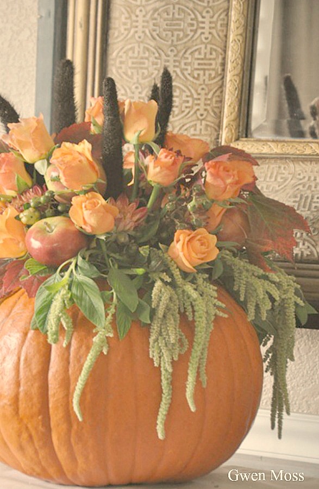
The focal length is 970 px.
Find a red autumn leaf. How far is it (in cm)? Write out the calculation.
Position in the image: (271, 228)
Edge pixels: (264, 267), (271, 199)
Apparent size = sqrt((271 - 264)^2 + (267 - 199)^2) = 68 px
True size ≈ 8.8 cm
Distance = focal length * true size / apparent size = 970 * 8.8 / 68 = 125.5 cm
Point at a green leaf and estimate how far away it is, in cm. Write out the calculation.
Position in the image: (43, 305)
Edge pixels: (38, 328), (49, 277)
Apparent size = sqrt((49 - 38)^2 + (328 - 277)^2) = 52 px
True size ≈ 6.1 cm
Distance = focal length * true size / apparent size = 970 * 6.1 / 52 = 113.8 cm
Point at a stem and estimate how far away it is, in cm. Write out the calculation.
Position in the image: (136, 173)
Edge pixels: (133, 201), (137, 144)
Apparent size = sqrt((137 - 133)^2 + (201 - 144)^2) = 57 px
True size ≈ 7.0 cm
Distance = focal length * true size / apparent size = 970 * 7.0 / 57 = 119.1 cm
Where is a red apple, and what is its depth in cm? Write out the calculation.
Position in the image: (54, 240)
Edge pixels: (25, 244), (87, 237)
Apparent size = sqrt((87 - 25)^2 + (244 - 237)^2) = 62 px
True size ≈ 7.2 cm
Distance = focal length * true size / apparent size = 970 * 7.2 / 62 = 112.6 cm
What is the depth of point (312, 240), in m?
1.519
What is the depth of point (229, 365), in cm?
116.4
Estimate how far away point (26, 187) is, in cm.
119.5
